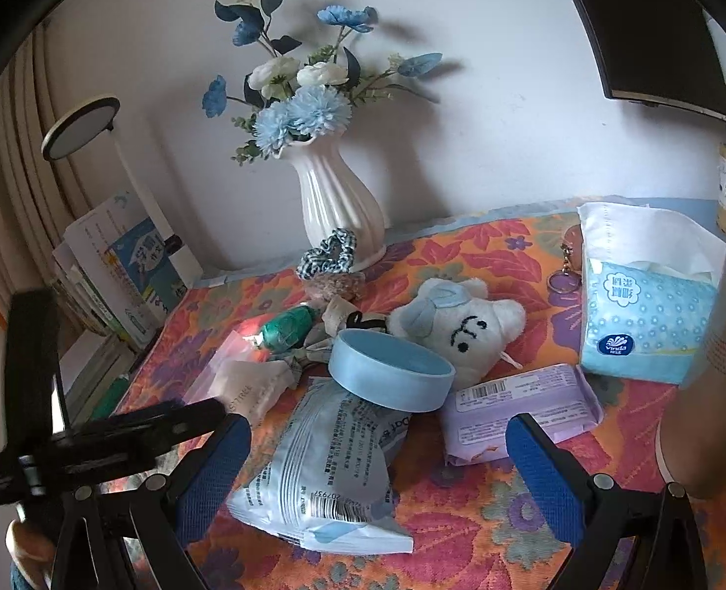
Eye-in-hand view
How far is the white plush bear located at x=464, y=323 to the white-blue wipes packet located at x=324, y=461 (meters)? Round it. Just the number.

0.12

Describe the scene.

A table with a colorful floral cloth holds a mix of household items, including a plush toy, packets, a light blue ring-shaped object and a vase. Books and a lamp are at the left, against a pale wall. Dark gripper jaws reach in from the bottom of the view.

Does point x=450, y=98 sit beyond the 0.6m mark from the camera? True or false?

False

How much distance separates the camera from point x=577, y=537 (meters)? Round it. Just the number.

0.04

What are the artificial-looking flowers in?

A white vase

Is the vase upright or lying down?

The vase is standing upright.

